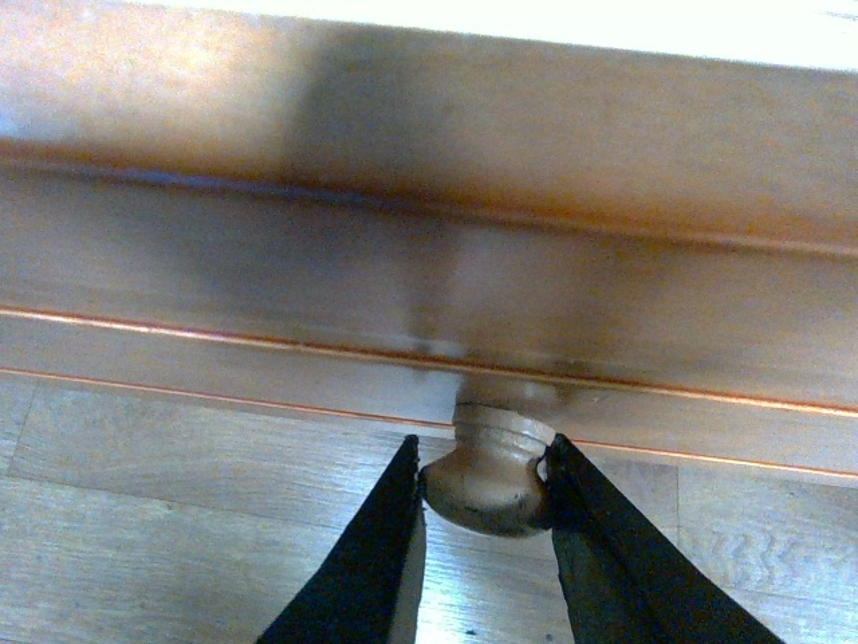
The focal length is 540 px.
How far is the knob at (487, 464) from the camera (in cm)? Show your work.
Real size ≈ 2.1 cm
Edge pixels: (484, 535), (490, 407)
Size in pixels = √((490 − 484)² + (535 − 407)²) = 128 px
Depth = focal length × real size / size in pixels = 540 × 2.1 / 128 = 8.9 cm
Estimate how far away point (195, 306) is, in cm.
7.3
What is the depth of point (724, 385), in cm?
7.4
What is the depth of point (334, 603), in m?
0.060
